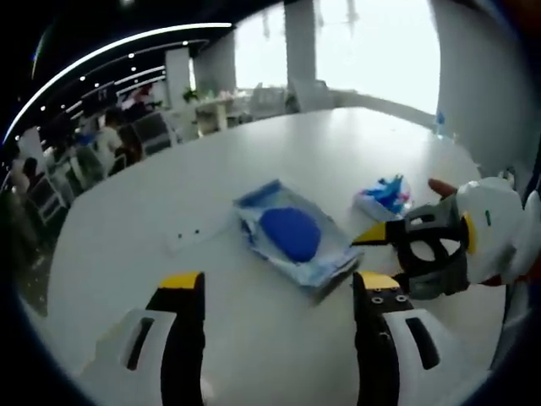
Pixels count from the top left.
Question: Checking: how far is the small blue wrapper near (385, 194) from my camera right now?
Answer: The depth is 289 millimetres.

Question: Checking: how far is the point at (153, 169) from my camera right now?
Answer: The depth is 514 millimetres.

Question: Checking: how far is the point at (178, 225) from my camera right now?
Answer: The depth is 298 millimetres.

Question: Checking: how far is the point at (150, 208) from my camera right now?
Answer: The depth is 339 millimetres.

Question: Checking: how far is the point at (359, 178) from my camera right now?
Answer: The depth is 406 millimetres.

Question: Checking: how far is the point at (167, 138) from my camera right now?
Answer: The depth is 1657 millimetres.

